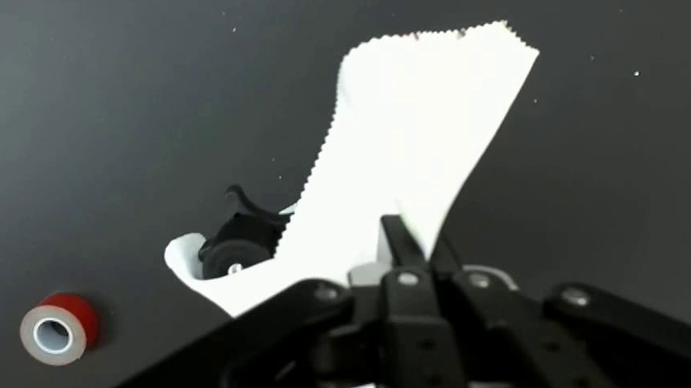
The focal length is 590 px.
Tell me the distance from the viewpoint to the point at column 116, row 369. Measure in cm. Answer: Roughly 48.1 cm
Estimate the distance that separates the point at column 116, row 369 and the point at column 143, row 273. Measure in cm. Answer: Roughly 9.2 cm
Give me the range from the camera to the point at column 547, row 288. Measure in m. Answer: Roughly 0.466 m
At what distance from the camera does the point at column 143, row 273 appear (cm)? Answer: Roughly 45.7 cm
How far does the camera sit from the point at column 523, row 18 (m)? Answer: Roughly 0.409 m
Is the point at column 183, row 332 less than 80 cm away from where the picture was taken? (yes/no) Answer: Yes
